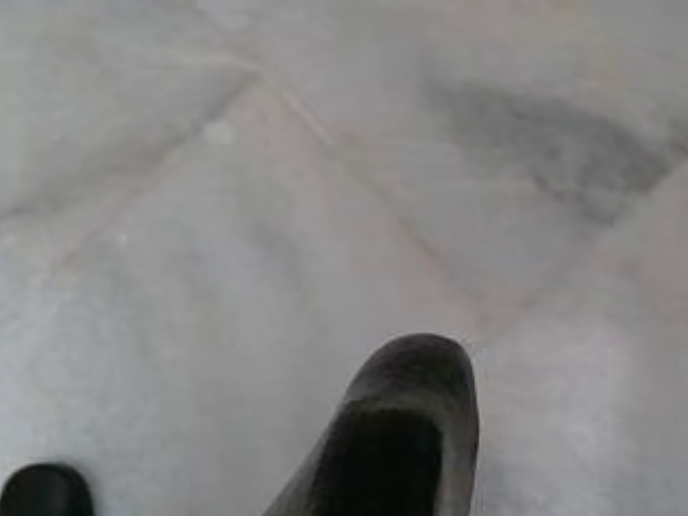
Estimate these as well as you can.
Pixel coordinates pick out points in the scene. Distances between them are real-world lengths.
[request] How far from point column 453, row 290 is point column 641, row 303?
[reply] 14.3 cm
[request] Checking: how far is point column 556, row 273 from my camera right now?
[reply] 65.7 cm
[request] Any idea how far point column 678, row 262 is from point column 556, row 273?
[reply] 9.4 cm
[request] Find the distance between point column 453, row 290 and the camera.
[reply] 66.6 cm
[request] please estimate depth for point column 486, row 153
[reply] 68.7 cm
